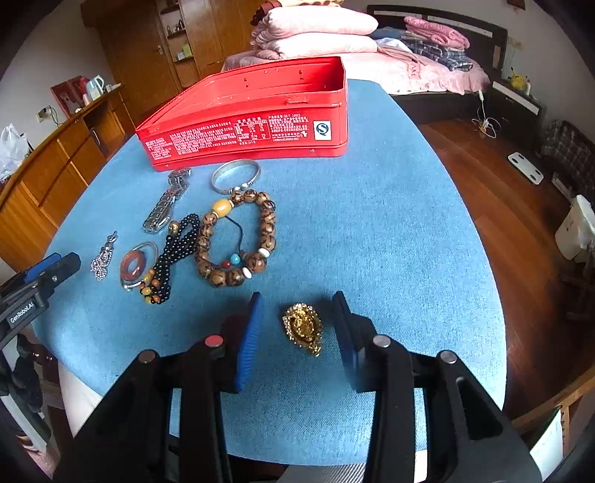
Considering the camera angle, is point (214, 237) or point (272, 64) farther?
point (272, 64)

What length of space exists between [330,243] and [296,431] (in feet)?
0.388

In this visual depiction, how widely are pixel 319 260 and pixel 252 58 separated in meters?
1.550

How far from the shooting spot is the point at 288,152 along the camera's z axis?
213 mm

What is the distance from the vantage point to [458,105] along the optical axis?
116.4cm

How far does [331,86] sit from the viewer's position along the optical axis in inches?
12.92

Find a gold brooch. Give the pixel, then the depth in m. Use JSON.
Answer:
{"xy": [303, 327], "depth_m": 0.118}

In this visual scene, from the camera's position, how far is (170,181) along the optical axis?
0.208 metres

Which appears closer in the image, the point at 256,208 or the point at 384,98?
the point at 256,208

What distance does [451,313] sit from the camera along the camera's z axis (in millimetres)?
113

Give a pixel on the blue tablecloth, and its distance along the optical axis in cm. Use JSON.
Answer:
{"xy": [372, 230], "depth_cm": 15.5}

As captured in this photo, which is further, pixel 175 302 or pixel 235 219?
pixel 235 219

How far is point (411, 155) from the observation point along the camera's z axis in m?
0.205

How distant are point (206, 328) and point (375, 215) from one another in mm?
140

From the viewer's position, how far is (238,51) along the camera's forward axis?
2.311 meters

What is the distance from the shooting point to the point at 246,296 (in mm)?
138

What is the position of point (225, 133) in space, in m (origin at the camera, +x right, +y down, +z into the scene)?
(-0.072, -0.110, 0.201)

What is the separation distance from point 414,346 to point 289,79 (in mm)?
420

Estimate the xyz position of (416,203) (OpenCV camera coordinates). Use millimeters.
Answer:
(96, -33, 165)
